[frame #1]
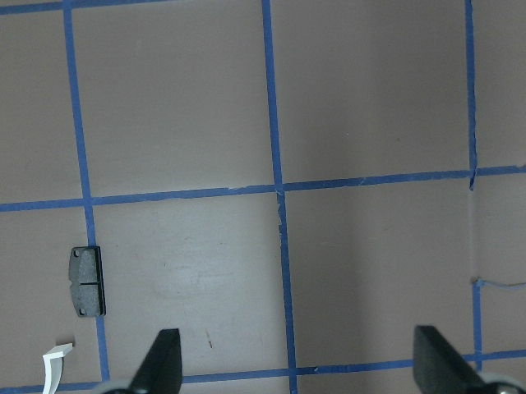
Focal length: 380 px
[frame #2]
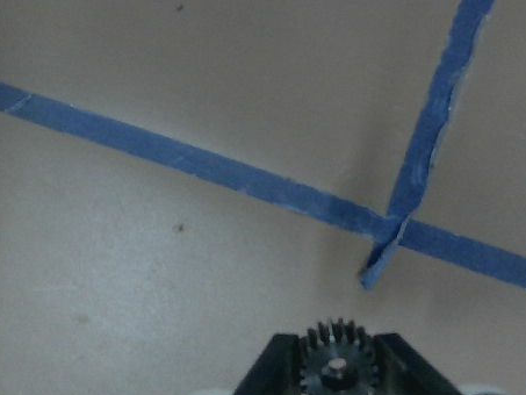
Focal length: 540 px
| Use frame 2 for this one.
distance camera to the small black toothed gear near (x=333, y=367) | 14.7 centimeters |
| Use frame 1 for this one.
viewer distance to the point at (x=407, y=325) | 48.8 centimeters |
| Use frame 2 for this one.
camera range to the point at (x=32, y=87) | 19.5 centimeters |
